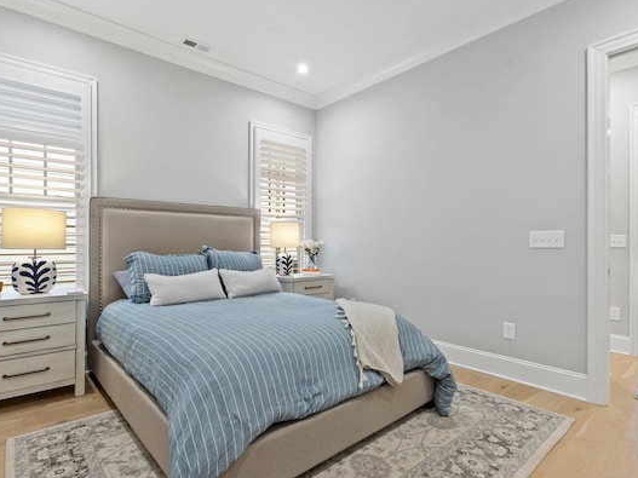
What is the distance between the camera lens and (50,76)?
268cm

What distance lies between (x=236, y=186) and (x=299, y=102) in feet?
4.71

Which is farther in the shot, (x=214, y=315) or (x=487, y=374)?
(x=487, y=374)

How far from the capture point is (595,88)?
256 centimetres

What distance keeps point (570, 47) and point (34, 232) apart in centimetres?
393

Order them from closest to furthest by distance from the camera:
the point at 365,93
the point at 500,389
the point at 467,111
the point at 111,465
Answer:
the point at 111,465 → the point at 500,389 → the point at 467,111 → the point at 365,93

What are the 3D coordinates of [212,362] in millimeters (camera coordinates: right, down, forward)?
(-432, 497, 1408)

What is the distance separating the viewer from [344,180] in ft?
14.1

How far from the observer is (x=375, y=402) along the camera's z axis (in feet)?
6.22

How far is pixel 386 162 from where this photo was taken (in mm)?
3836

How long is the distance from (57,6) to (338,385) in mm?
3417

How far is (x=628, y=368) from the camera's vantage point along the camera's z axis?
3232 mm

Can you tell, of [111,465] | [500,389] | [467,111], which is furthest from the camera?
[467,111]

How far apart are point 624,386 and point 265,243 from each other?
11.0 feet

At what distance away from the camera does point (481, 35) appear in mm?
3136

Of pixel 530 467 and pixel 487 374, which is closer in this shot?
pixel 530 467

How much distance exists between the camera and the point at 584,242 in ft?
8.48

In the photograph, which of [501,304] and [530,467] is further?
[501,304]

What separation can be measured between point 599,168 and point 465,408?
1820 millimetres

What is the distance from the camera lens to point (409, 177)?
11.9ft

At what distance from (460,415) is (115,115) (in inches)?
138

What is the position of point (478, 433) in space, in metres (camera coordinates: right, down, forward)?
(0.88, 1.08, 2.04)

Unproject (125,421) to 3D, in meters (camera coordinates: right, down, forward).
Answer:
(-1.16, 1.10, 2.06)
